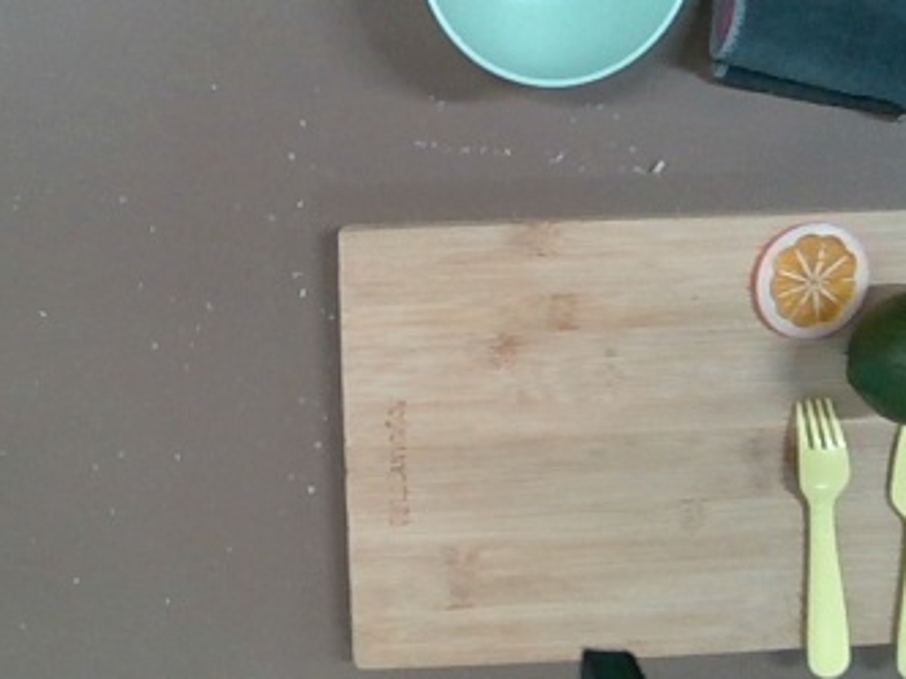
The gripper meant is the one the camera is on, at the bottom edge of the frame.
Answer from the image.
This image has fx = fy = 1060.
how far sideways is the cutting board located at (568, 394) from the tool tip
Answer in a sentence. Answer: The lateral shift required before the jaws line up with the cutting board is 12.5 cm to the right.
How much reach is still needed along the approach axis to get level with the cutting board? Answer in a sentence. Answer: Looking down the gripper's axis, the fingertips are behind the cutting board by 36.4 cm.
